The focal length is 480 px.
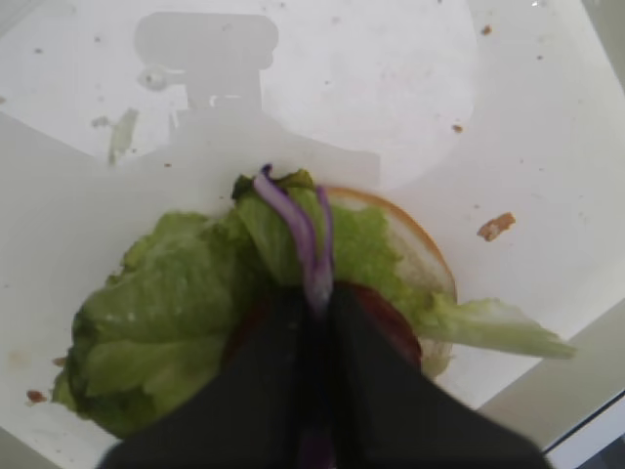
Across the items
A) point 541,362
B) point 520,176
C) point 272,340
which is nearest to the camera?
point 272,340

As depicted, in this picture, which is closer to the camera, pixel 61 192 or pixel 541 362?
pixel 61 192

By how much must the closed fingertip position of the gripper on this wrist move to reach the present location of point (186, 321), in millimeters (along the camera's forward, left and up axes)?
(6, 35, -1)

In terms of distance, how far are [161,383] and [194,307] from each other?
2.0cm

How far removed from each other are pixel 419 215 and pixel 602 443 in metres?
0.153

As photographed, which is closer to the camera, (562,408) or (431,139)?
(431,139)

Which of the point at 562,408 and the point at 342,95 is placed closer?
the point at 342,95

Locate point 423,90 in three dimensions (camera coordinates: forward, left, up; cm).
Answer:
(14.8, -3.4, 3.8)

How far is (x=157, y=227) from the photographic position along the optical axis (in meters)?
0.144

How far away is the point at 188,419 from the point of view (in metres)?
0.064

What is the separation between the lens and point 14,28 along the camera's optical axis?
12.4 centimetres

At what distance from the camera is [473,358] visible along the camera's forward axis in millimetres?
186

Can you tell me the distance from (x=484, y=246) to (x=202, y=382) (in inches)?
4.12

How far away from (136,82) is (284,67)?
0.042m

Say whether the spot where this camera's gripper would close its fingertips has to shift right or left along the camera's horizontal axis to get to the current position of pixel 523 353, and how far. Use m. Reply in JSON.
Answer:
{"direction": "right", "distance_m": 0.059}

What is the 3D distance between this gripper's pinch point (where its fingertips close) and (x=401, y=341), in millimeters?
26

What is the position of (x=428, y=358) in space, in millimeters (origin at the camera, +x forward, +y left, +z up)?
(159, -38, -48)

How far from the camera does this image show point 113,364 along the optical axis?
0.116 meters

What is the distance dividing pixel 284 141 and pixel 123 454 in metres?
0.105

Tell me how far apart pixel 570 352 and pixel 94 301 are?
12.9 cm

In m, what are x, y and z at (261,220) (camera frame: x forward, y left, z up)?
(0.129, 0.014, -0.002)

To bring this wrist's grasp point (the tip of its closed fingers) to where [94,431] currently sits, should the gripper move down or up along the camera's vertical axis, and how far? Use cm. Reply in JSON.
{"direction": "down", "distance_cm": 4.8}

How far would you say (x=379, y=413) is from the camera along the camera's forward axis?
6.5 cm

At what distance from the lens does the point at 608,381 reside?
0.576 ft

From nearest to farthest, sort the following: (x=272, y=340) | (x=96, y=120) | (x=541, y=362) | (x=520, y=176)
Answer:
(x=272, y=340) < (x=96, y=120) < (x=520, y=176) < (x=541, y=362)

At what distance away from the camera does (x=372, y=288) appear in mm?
135

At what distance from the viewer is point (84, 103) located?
5.23 inches
